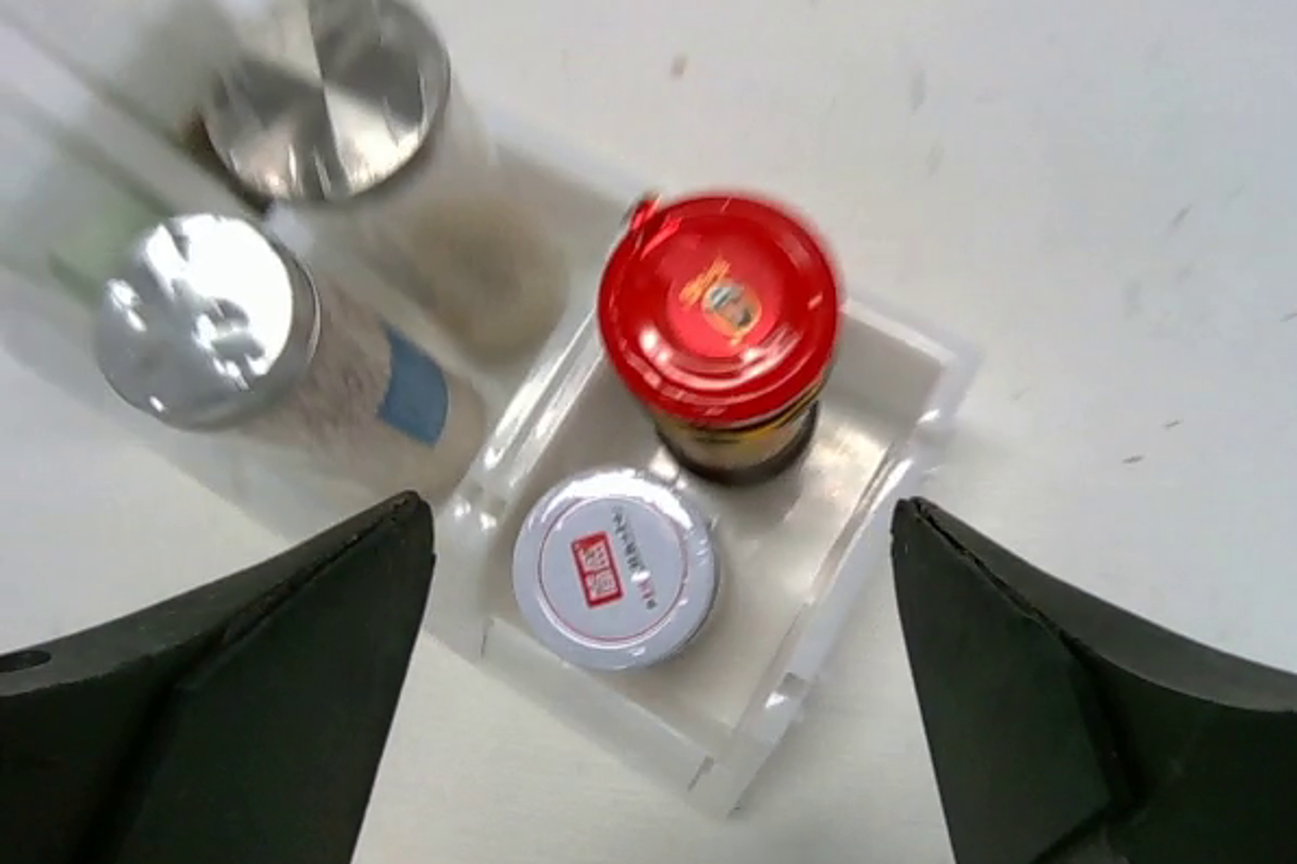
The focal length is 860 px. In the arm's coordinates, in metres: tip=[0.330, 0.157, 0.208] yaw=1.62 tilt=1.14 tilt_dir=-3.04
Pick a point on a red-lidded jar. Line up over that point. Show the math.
Red-lidded jar: at (719, 288)
Going straight down, the gripper lands at: (715, 566)
Error right in the image ≈ 0.004 m
Error up in the image ≈ 0.070 m
Image right, in the arm's axes = (cos(yaw), sin(yaw)) = (cos(1.62), sin(1.62)) = (-0.049, 0.999)
Image up, in the arm's axes = (-sin(yaw), cos(yaw)) = (-0.999, -0.049)
Move = error right · image right + error up · image up = 0.004 · (-0.049, 0.999) + 0.070 · (-0.999, -0.049) = (-0.070, 0.001) m
Goal = tip + move = (0.330, 0.157) + (-0.070, 0.001) = (0.260, 0.158) m
Length of the move = √((-0.070)² + 0.001²) = 0.070 m
Lined up to begin with (within 0.02 m)? 0.070 ≥ 0.02, so no
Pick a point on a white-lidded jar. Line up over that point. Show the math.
White-lidded jar: at (616, 562)
Going straight down, the gripper lands at: (715, 566)
Error right in the image ≈ -0.029 m
Error up in the image ≈ 0.001 m
Image right, in the arm's axes = (cos(yaw), sin(yaw)) = (cos(1.62), sin(1.62)) = (-0.049, 0.999)
Image up, in the arm's axes = (-sin(yaw), cos(yaw)) = (-0.999, -0.049)
Move = error right · image right + error up · image up = -0.029 · (-0.049, 0.999) + 0.001 · (-0.999, -0.049) = (0.000, -0.029) m
Goal = tip + move = (0.330, 0.157) + (0.000, -0.029) = (0.330, 0.128) m
Length of the move = √(0.000² + (-0.029)²) = 0.029 m
Lined up to begin with (within 0.02 m)? 0.029 ≥ 0.02, so no
